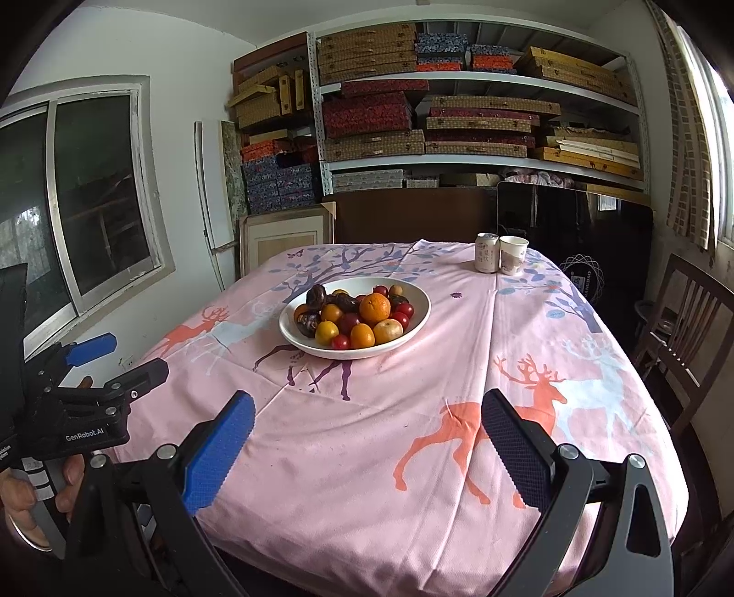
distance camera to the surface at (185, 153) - 116.1 cm.
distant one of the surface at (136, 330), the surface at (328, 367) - The surface at (136, 330).
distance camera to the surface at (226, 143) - 139.7 cm.
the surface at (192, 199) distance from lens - 130.0 cm.
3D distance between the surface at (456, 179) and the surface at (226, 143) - 142.9 cm.
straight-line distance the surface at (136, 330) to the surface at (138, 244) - 46.6 cm.
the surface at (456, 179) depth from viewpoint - 134.4 cm.
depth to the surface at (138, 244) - 109.9 cm.
